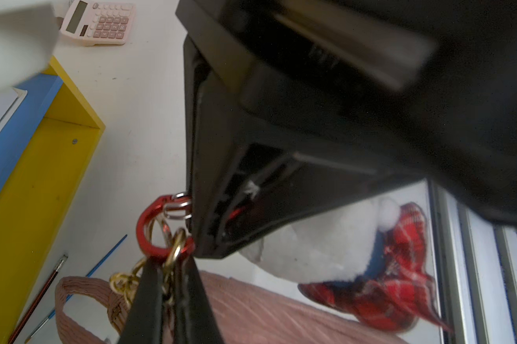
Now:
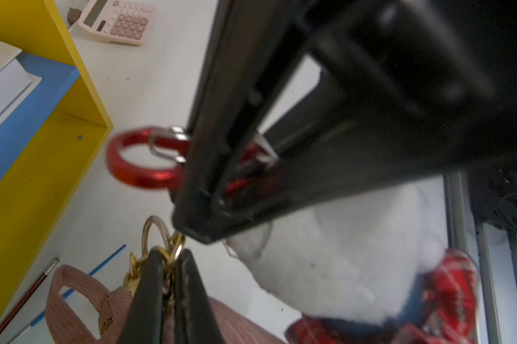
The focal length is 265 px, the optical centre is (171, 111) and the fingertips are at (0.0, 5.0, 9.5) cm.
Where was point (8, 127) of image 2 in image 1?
[2, 141]
